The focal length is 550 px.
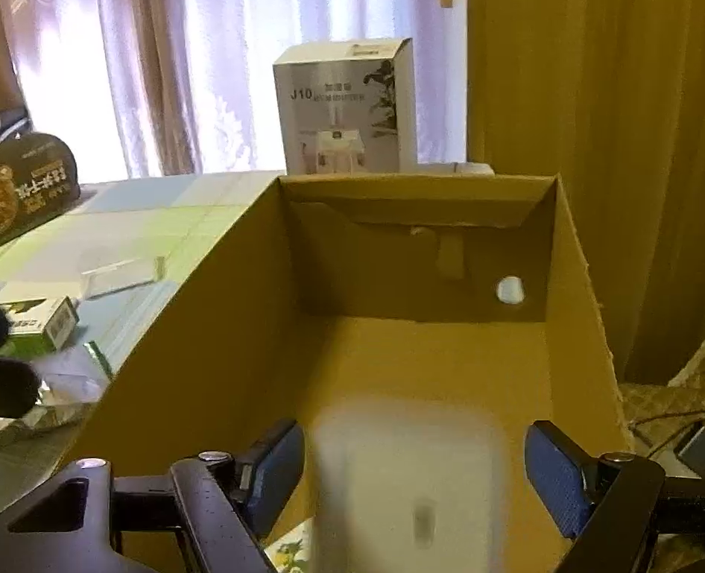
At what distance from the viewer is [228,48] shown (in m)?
1.503

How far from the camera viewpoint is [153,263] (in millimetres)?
593

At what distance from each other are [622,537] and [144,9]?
1.699 m

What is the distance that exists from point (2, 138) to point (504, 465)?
170.2cm

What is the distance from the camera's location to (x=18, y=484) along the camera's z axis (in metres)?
0.343

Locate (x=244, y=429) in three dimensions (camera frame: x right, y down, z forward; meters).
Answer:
(-0.073, 0.095, 0.362)

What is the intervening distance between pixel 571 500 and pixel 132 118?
5.735ft

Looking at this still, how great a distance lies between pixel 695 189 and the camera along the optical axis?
71.2 cm

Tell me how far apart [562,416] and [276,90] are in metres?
0.444

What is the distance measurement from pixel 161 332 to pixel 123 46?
151.8 cm

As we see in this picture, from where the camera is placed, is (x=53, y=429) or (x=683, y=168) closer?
(x=53, y=429)

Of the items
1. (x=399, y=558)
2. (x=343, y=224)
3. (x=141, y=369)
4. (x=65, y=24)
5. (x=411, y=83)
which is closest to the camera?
(x=141, y=369)

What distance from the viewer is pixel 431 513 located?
312 mm

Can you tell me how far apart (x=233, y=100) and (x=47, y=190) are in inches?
38.34

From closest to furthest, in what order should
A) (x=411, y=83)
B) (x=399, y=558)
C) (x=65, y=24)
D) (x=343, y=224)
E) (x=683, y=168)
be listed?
(x=399, y=558) < (x=343, y=224) < (x=411, y=83) < (x=683, y=168) < (x=65, y=24)

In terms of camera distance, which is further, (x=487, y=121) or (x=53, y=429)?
(x=487, y=121)

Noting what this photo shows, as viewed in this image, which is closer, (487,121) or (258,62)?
(487,121)

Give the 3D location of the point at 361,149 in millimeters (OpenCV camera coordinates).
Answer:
(8, -149, 595)

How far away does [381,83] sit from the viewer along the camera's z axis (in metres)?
0.548

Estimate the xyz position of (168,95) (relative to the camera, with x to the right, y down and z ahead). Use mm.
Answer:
(-553, -560, 1526)

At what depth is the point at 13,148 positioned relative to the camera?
0.671 metres

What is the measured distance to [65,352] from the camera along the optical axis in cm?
47.5

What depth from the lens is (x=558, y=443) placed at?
11.1cm
